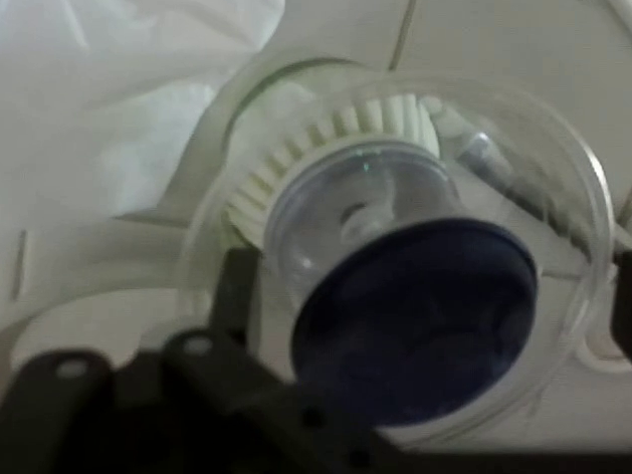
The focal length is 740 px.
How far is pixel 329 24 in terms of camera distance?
9.37 inches

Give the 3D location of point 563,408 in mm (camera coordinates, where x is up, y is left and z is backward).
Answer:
(-77, -112, -340)

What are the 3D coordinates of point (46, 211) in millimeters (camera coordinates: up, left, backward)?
(7, 76, -207)

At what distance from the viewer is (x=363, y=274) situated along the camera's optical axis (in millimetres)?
154

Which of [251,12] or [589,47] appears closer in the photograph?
[251,12]

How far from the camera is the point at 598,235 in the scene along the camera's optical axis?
0.971 feet

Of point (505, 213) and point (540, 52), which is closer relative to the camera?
point (540, 52)

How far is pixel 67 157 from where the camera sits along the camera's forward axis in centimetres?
20.8

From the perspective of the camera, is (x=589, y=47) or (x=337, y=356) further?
(x=589, y=47)

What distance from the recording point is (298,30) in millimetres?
237

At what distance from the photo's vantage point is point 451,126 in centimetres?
26.0

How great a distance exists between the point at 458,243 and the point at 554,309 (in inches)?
6.82

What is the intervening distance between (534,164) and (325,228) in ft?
0.418

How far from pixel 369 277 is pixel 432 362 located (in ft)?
0.082

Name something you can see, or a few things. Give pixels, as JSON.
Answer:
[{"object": "clear cup", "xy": [592, 180]}]

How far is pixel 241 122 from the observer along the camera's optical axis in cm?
24.3

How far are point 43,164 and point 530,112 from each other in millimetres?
168

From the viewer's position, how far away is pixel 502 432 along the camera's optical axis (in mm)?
339
